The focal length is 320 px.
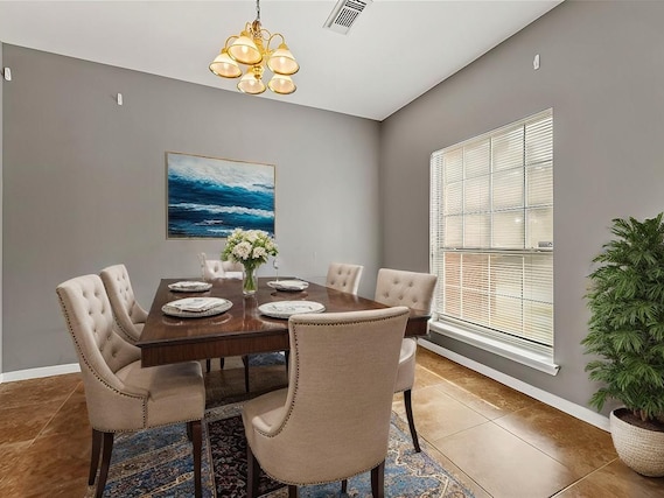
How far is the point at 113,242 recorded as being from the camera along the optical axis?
3263 millimetres

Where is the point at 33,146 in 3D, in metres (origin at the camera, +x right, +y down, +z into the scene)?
(-2.73, -0.94, 2.98)

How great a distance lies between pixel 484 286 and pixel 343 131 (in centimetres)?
268

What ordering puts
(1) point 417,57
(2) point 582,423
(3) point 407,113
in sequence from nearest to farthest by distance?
(2) point 582,423 < (1) point 417,57 < (3) point 407,113

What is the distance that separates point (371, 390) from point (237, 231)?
145 cm

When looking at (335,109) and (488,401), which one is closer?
(488,401)

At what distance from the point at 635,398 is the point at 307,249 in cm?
324

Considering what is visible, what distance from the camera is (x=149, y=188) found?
3.41 m

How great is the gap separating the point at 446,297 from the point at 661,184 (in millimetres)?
2096

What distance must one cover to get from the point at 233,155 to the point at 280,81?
172 centimetres

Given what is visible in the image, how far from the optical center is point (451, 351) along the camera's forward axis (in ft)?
11.0

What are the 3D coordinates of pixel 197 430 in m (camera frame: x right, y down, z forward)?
(-0.61, 0.83, 1.48)

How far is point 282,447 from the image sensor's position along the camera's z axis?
1.10 m

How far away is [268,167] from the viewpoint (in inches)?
154

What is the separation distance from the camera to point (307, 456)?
1.09m

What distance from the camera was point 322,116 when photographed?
4239mm

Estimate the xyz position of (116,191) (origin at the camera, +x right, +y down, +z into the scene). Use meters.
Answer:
(-2.17, -0.58, 3.28)

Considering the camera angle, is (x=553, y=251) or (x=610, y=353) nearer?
(x=610, y=353)

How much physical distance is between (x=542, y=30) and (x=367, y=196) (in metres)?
2.54

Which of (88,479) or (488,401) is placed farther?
(488,401)

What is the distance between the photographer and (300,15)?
8.06 ft

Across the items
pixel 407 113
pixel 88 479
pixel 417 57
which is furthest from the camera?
pixel 407 113

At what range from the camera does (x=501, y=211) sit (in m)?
2.95
